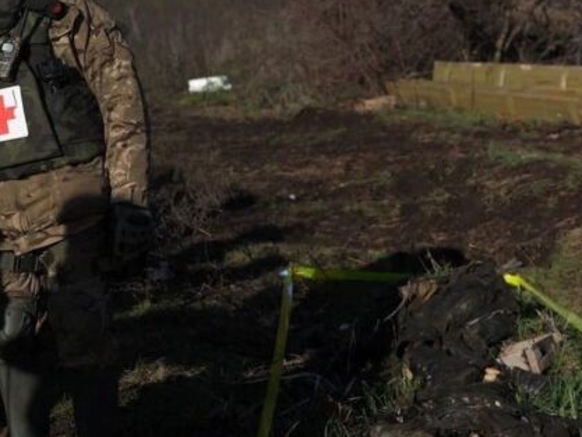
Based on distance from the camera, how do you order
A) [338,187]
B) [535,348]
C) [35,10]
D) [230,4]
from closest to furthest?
1. [35,10]
2. [535,348]
3. [338,187]
4. [230,4]

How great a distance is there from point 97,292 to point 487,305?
7.31ft

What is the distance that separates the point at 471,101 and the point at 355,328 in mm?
7575

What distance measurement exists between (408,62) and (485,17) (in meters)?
1.02

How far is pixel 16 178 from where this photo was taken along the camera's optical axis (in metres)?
3.92

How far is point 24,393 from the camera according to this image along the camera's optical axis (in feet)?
13.6

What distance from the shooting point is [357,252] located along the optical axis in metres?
7.73

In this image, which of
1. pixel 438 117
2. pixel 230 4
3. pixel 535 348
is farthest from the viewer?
pixel 230 4

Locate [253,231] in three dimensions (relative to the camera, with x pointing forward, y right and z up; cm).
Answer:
(845, -25, -8)

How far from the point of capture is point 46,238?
3.91 meters

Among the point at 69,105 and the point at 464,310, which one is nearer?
the point at 69,105

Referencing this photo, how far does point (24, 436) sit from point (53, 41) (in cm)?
130

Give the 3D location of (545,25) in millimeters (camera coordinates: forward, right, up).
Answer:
(13578, 2687, 2037)

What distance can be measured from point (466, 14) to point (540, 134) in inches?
127

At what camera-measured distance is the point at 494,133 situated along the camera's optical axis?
11540 mm

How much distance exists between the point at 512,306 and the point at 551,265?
5.13ft

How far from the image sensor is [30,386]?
417 centimetres

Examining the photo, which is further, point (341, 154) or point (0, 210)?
point (341, 154)

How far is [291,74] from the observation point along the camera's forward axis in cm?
1576

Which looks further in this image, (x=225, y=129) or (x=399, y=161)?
(x=225, y=129)

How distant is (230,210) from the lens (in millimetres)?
9216

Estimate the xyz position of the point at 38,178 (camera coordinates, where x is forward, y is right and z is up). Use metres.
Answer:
(3.91, -0.76, 0.12)

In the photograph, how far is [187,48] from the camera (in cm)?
1840
